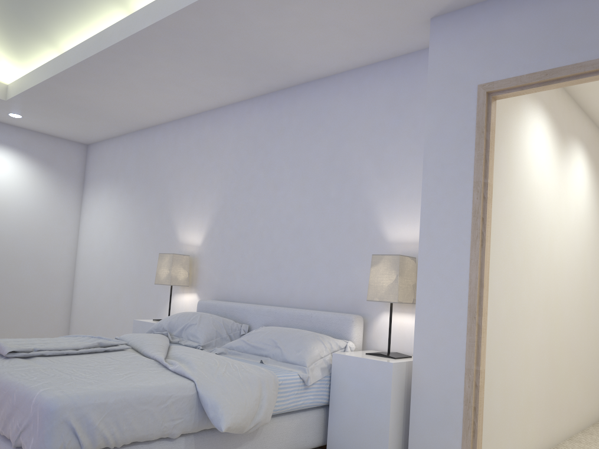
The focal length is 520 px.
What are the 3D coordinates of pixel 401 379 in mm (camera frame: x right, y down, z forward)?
(541, 823, 2743)

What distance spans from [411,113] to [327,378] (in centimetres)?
171

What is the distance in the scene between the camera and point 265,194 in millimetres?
4118

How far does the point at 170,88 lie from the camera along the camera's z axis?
4.31m

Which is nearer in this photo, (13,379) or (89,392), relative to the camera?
(89,392)

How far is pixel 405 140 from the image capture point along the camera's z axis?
3.33 meters

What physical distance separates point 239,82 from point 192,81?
383mm

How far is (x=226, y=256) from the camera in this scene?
4333 millimetres

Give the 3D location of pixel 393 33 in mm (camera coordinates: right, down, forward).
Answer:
(558, -1132, 3174)

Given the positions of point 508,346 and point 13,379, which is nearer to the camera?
point 13,379

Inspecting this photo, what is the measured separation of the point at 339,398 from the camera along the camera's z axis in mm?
2880

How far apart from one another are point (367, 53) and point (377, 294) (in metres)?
1.58

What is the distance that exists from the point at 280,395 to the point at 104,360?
901mm

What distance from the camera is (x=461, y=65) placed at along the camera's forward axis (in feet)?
9.20

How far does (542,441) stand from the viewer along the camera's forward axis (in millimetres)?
3314

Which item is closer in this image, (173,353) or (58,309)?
(173,353)

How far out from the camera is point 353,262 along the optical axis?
346cm

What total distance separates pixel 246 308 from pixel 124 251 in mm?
2163

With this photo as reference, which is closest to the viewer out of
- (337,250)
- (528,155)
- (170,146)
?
(528,155)

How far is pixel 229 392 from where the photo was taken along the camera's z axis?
2318mm

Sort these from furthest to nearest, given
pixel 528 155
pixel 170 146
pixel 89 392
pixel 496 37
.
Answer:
pixel 170 146 → pixel 528 155 → pixel 496 37 → pixel 89 392

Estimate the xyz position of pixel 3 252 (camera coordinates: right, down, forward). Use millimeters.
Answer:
(-3154, 303, 5568)

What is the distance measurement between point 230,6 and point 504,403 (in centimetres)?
269
